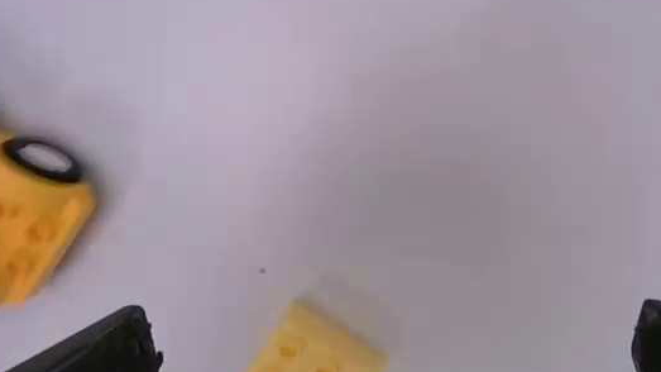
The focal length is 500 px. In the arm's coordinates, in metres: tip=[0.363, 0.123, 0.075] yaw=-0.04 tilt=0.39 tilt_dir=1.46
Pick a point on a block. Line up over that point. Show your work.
Block: pixel (315, 368)
Going straight down, the gripper lands at: (387, 218)
Offset right in the image ≈ -0.028 m
Offset up in the image ≈ -0.054 m
Image right, in the arm's axes = (cos(yaw), sin(yaw)) = (cos(-0.04), sin(-0.04)) = (0.999, -0.040)
Image up, in the arm's axes = (-sin(yaw), cos(yaw)) = (0.040, 0.999)
Move = offset right × image right + offset up × image up = -0.028 × (0.999, -0.040) + (-0.054) × (0.040, 0.999) = (-0.030, -0.053) m
New position = tip + move = (0.363, 0.123) + (-0.030, -0.053) = (0.333, 0.070) m
Length of the move = √((-0.030)² + (-0.053)²) = 0.061 m
Lined up before the move (within 0.02 m)? 0.061 ≥ 0.02, so no
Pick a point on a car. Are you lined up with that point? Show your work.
Car: pixel (39, 194)
Going straight down, the gripper lands at: (387, 218)
Offset right in the image ≈ -0.125 m
Offset up in the image ≈ 0.015 m
Image right, in the arm's axes = (cos(yaw), sin(yaw)) = (cos(-0.04), sin(-0.04)) = (0.999, -0.040)
Image up, in the arm's axes = (-sin(yaw), cos(yaw)) = (0.040, 0.999)
Move = offset right × image right + offset up × image up = -0.125 × (0.999, -0.040) + 0.015 × (0.040, 0.999) = (-0.124, 0.020) m
New position = tip + move = (0.363, 0.123) + (-0.124, 0.020) = (0.239, 0.143) m
Length of the move = √((-0.124)² + 0.020²) = 0.126 m
Lined up (within 0.02 m)? 0.126 ≥ 0.02, so no
